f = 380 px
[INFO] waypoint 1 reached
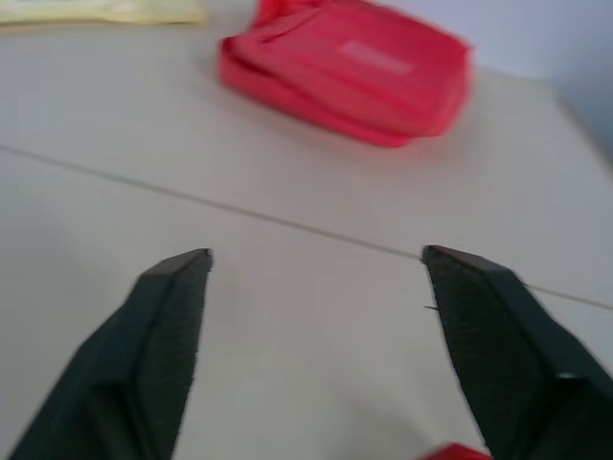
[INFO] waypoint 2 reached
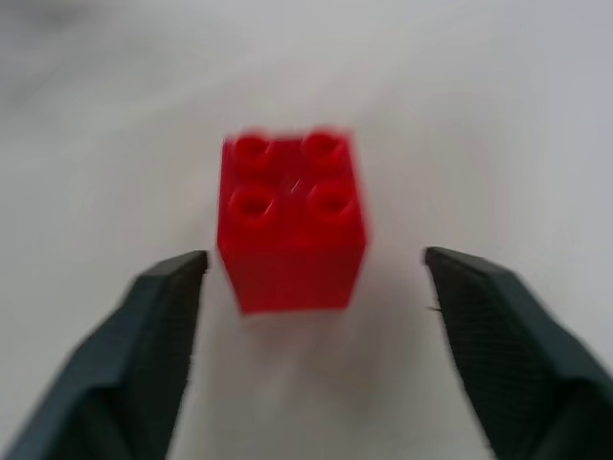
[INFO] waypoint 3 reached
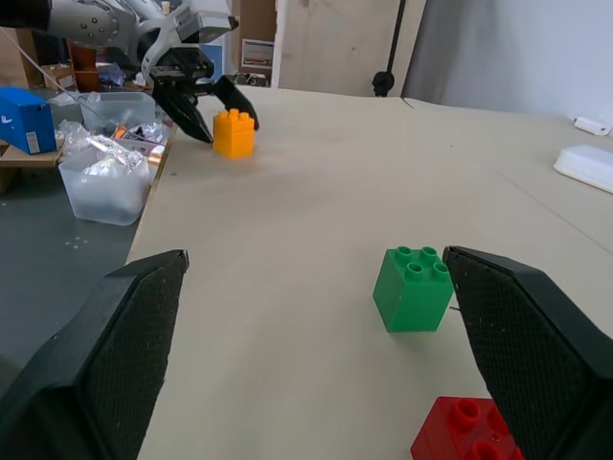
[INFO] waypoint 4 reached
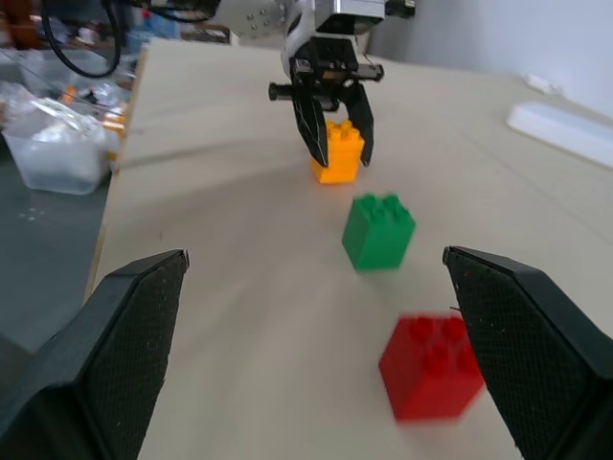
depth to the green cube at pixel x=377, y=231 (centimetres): 22.4
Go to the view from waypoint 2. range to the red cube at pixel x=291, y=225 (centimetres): 9.3
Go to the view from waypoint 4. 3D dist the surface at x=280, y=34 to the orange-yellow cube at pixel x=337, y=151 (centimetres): 12.8
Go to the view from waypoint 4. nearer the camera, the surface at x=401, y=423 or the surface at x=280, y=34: surface at x=401, y=423
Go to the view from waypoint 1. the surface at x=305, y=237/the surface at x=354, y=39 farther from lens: surface at x=354, y=39
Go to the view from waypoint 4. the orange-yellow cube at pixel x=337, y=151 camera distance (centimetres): 30.6
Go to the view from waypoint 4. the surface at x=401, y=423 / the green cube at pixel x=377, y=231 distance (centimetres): 10.3
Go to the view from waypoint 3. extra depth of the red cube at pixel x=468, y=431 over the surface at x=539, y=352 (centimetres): 6.8
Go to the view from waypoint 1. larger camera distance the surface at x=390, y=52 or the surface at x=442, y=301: surface at x=390, y=52
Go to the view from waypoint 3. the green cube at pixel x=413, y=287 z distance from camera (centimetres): 20.6
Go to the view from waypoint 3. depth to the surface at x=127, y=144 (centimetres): 130.3
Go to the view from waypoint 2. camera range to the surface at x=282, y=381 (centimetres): 10.4
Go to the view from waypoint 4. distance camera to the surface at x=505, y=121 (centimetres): 56.2
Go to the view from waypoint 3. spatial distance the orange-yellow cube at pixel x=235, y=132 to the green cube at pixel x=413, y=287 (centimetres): 27.1
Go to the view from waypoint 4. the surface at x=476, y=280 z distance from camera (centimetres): 8.8
